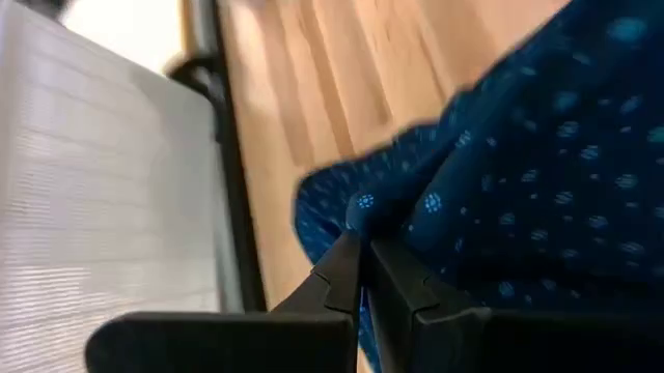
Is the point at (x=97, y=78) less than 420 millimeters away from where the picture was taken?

Yes

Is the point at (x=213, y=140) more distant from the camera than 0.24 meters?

Yes

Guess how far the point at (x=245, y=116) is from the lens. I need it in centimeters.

43 centimeters

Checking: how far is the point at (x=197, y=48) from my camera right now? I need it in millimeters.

498 millimeters

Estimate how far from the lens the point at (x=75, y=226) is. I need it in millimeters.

278 millimeters

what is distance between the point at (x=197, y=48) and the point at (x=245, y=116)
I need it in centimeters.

16 centimeters

